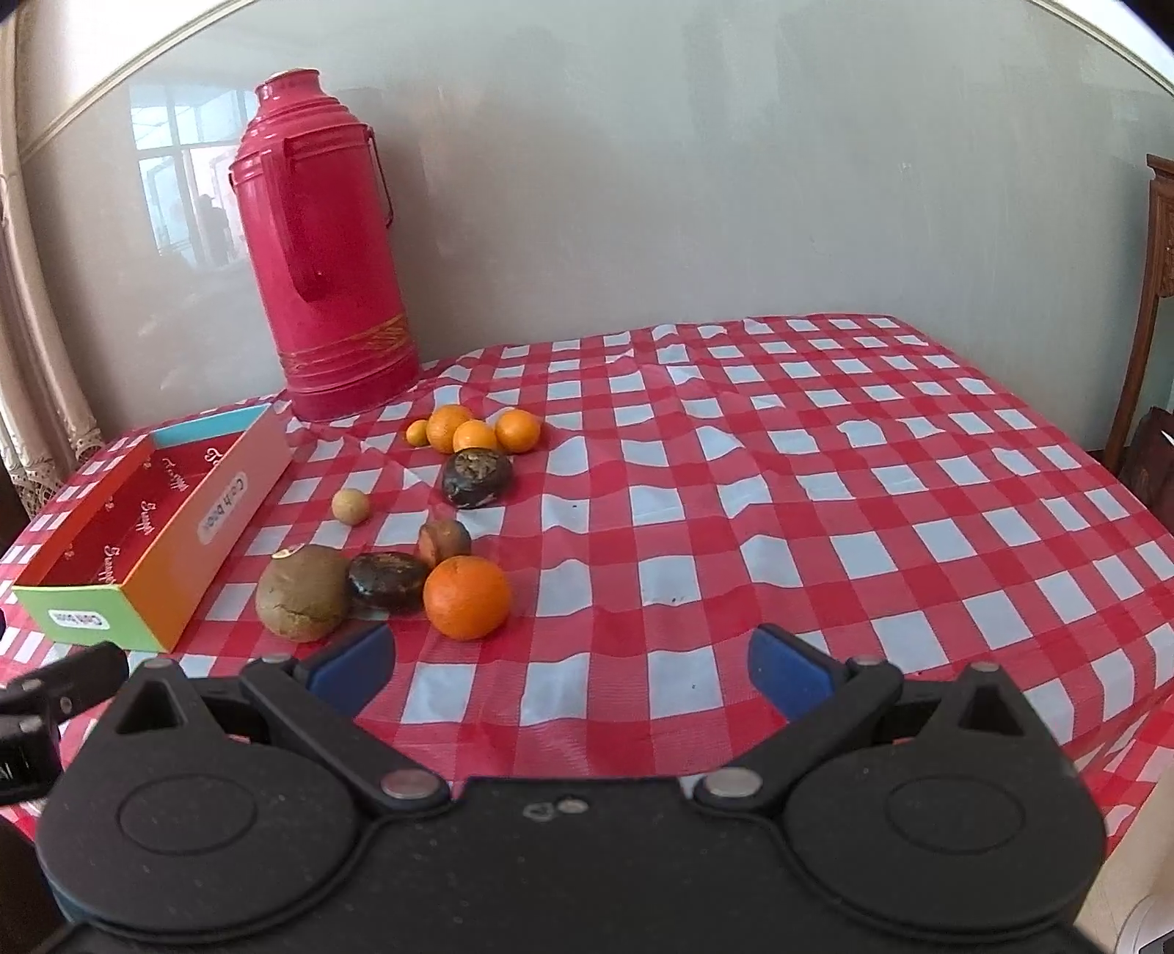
sensor-to-small round tan fruit @ (352, 505) distance - 13 in.
the dark fruit @ (475, 475) grip opening - 2 in.
more remote of the large orange @ (467, 591) and the dark fruit @ (475, 475) - The dark fruit.
the brown round fruit @ (303, 597) depth - 10 in.
